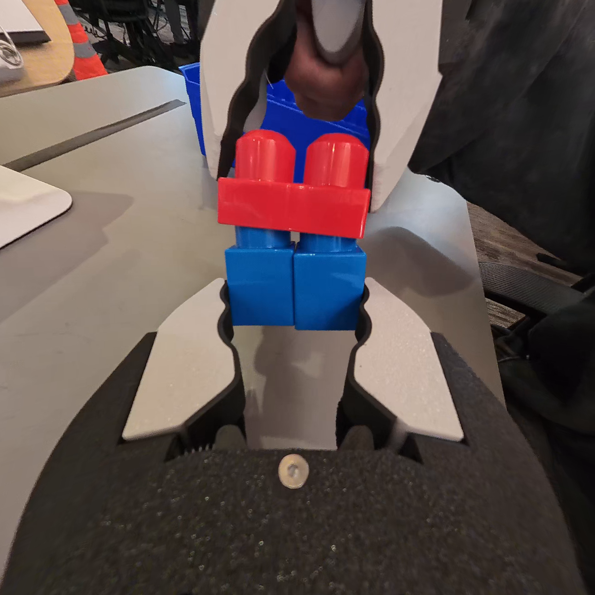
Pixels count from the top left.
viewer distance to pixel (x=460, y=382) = 7.1 cm
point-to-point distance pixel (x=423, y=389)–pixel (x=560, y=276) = 242.1 cm
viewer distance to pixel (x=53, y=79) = 20.7 cm
